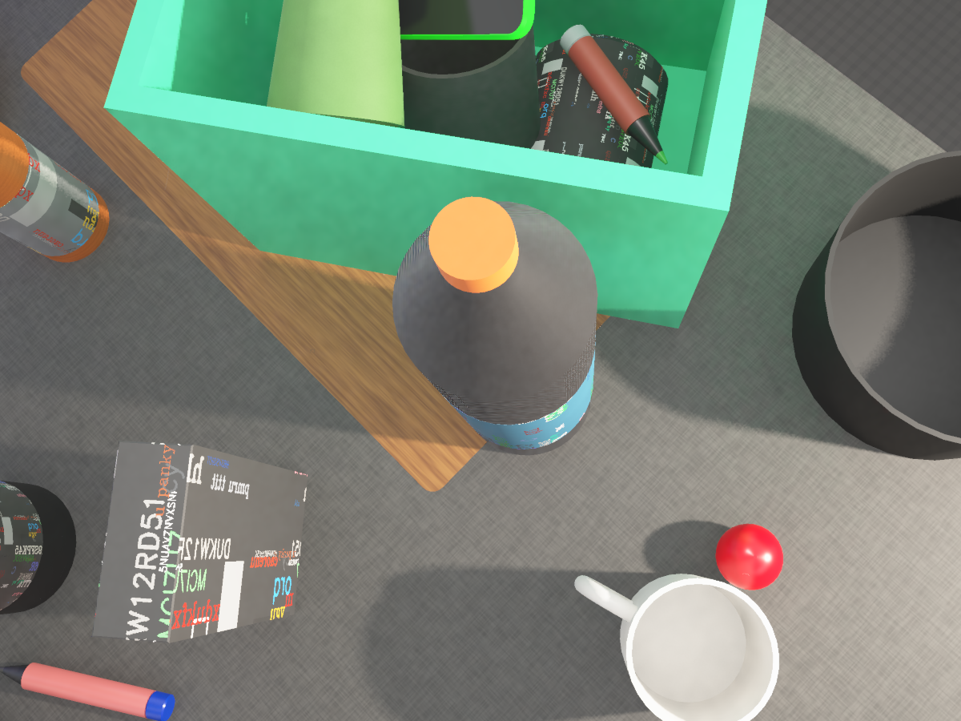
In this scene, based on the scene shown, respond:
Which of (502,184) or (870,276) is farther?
(870,276)

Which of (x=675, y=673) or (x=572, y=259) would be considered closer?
(x=572, y=259)

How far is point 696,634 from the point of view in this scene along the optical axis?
571mm

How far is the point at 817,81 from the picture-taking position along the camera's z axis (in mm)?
639

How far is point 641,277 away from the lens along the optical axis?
52.2cm

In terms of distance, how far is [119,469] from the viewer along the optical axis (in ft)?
1.446

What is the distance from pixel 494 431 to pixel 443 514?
0.440 feet

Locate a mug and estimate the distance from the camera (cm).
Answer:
(693, 647), 57.0 cm

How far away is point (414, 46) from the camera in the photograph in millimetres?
551

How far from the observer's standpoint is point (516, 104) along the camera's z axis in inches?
20.25

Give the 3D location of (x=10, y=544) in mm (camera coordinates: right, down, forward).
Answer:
(-286, 112, 559)

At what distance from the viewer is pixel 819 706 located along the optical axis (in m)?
0.559

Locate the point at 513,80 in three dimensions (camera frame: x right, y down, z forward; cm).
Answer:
(1.8, -15.2, 49.9)

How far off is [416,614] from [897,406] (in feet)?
1.104

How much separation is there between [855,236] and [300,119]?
1.246 ft

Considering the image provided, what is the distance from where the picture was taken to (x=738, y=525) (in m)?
0.562

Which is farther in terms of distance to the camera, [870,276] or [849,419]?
[870,276]

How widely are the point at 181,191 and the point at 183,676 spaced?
341 mm
